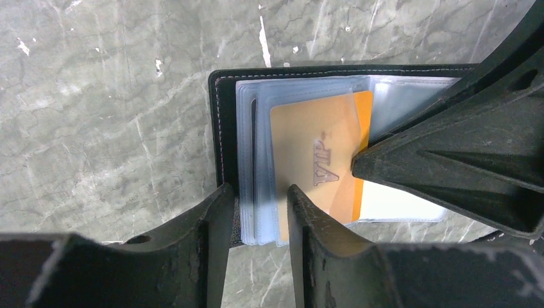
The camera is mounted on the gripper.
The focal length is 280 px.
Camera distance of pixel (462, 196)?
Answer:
It's roughly 13.0 centimeters from the lens.
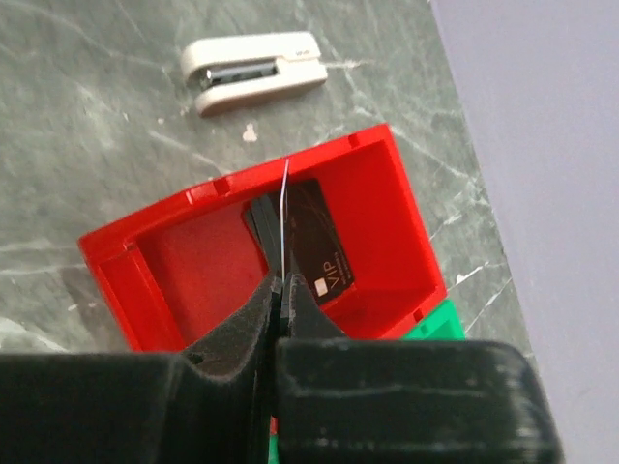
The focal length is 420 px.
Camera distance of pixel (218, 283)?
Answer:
It's roughly 26.4 centimeters from the lens.
